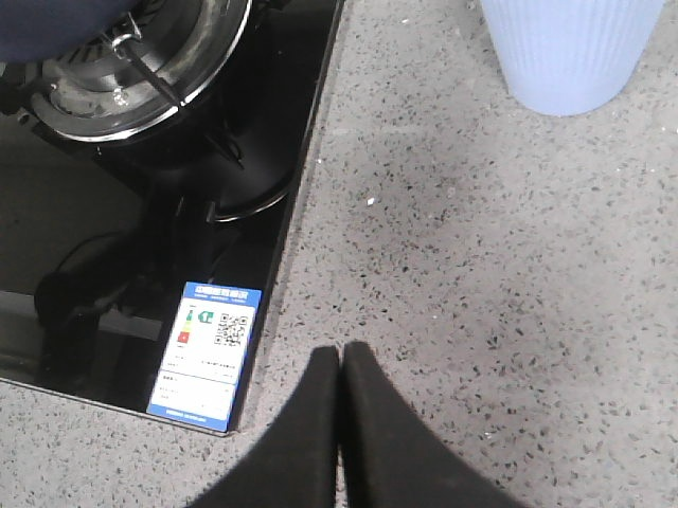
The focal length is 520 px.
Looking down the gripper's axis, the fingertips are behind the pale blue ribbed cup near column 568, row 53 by 0.113 metres.
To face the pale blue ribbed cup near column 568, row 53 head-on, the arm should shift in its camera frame up.
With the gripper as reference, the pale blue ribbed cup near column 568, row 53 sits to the right.
